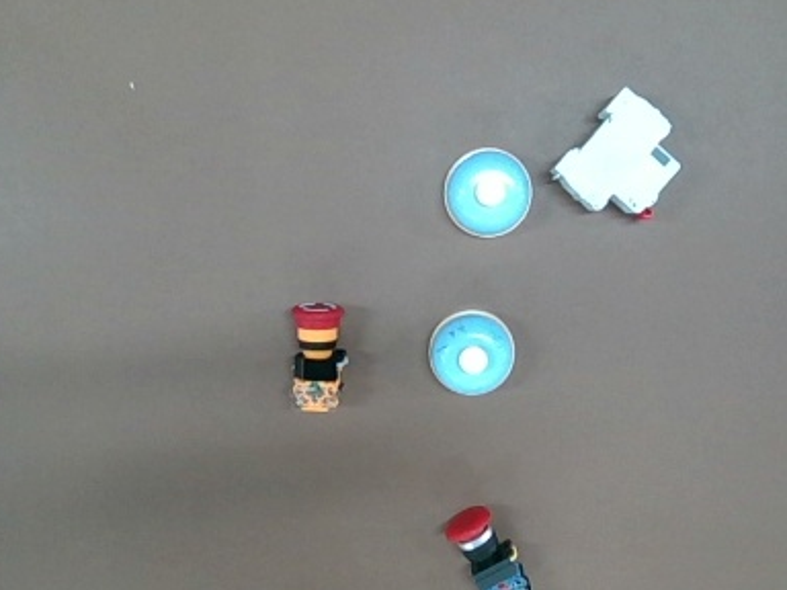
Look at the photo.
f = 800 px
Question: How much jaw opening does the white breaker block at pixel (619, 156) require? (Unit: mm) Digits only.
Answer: 81

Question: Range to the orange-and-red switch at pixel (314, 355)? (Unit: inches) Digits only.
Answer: 22.8

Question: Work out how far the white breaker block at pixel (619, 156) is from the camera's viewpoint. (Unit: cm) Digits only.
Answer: 54.6

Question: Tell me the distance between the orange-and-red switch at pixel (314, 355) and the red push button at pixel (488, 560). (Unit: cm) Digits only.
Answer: 20.3

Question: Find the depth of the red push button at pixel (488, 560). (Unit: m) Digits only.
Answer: 0.600

